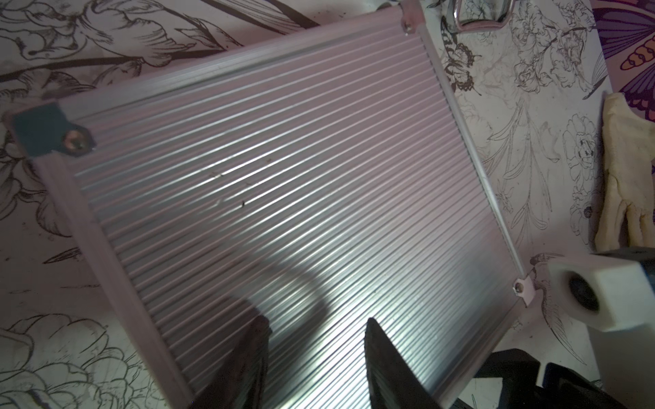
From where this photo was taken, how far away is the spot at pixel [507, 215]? ~26 centimeters
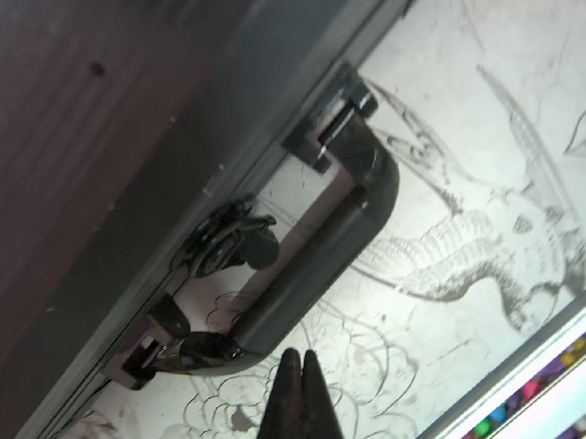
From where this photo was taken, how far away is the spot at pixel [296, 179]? ~16 centimeters
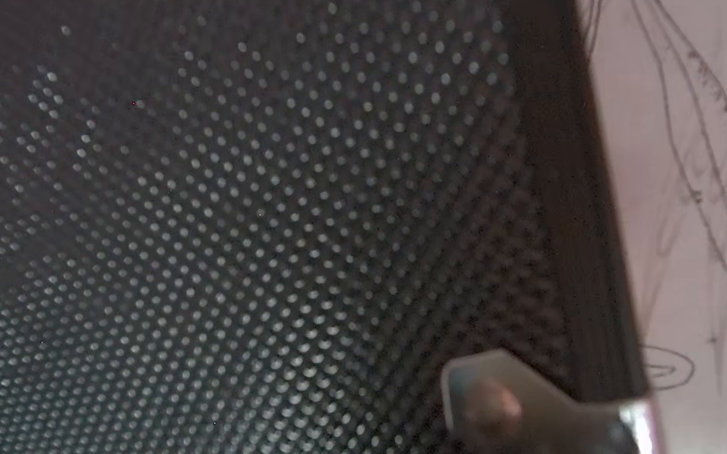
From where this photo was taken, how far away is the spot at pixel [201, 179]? ~7 centimeters
